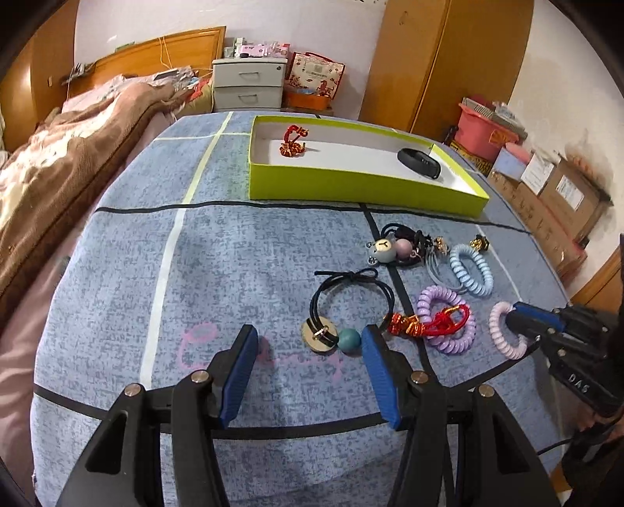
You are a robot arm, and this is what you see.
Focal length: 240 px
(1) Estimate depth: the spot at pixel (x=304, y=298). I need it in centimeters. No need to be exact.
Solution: 14 centimeters
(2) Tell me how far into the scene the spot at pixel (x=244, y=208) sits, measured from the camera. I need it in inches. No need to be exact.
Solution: 7 inches
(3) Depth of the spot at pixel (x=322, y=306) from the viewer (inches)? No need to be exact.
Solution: 6 inches
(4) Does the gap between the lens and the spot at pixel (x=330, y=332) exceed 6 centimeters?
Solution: Yes
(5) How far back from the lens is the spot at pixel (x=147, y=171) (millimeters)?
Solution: 203 millimeters
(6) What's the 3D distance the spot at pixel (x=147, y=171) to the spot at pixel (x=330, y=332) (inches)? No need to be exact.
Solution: 10 inches
